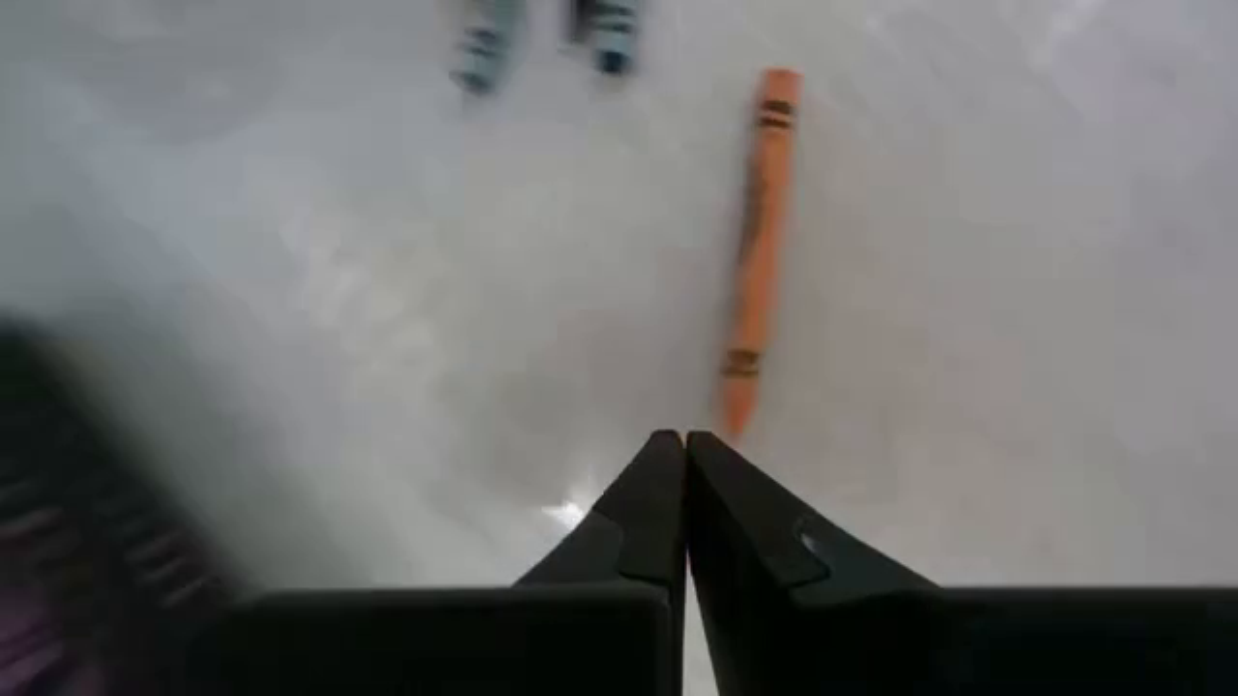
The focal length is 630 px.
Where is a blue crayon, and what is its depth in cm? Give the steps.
Position in the image: (488, 39)
Edge pixels: (462, 36), (509, 49)
Span in the image = √((509 − 462)² + (49 − 36)²) = 49 px
True span ≈ 1.2 cm
Distance from the camera = focal length × true span / span in the image = 630 × 1.2 / 49 = 15.4 cm
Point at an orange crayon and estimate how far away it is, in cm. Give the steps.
Position in the image: (780, 84)
Edge pixels: (735, 436), (784, 70)
Span in the image = √((784 − 735)² + (436 − 70)²) = 369 px
True span ≈ 9.2 cm
Distance from the camera = focal length × true span / span in the image = 630 × 9.2 / 369 = 15.7 cm
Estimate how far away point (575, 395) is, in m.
0.162
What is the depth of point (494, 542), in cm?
16.5
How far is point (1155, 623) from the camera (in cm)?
3.5
